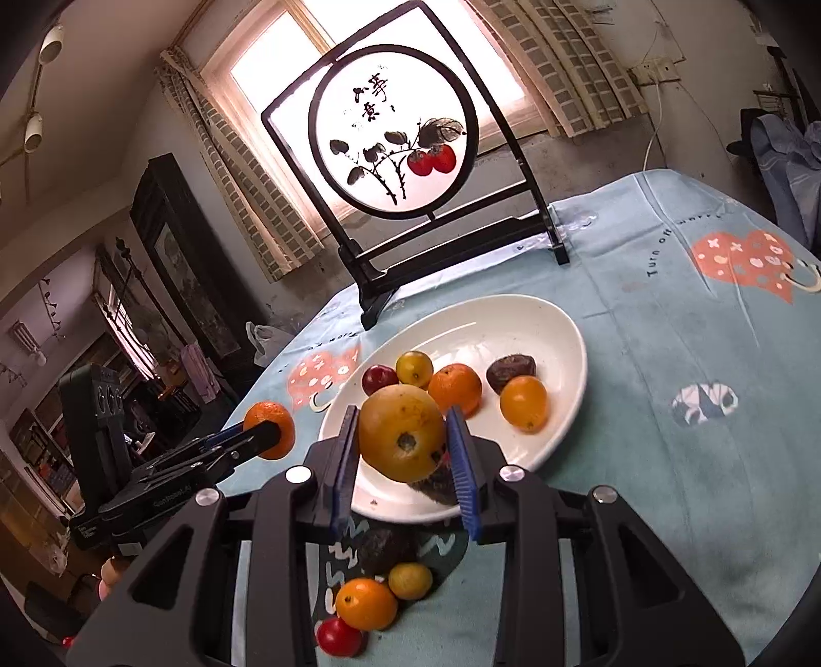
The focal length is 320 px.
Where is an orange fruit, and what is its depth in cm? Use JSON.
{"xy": [366, 603], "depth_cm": 13.1}
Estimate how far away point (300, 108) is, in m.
0.436
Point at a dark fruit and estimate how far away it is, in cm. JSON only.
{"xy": [385, 549], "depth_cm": 16.3}
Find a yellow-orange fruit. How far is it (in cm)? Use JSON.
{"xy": [401, 431], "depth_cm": 10.7}
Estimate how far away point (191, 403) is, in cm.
264.7
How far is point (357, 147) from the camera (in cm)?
45.2
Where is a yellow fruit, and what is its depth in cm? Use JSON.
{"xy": [411, 580], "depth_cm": 14.5}
